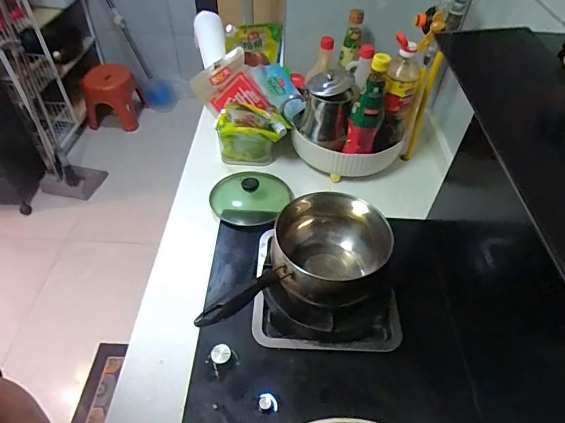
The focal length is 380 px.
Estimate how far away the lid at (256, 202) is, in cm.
84.4
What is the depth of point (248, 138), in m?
0.872
